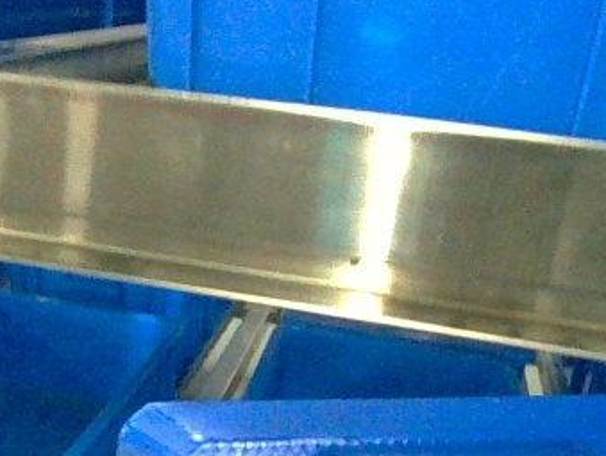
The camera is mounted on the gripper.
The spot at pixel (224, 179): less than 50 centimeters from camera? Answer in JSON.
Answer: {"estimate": true}
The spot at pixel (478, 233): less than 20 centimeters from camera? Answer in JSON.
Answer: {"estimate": false}
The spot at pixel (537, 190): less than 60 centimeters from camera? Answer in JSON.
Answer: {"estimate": true}
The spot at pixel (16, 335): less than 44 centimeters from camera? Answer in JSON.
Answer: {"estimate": false}
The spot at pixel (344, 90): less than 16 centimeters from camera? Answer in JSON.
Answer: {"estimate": false}
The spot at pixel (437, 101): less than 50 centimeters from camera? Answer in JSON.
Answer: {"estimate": true}
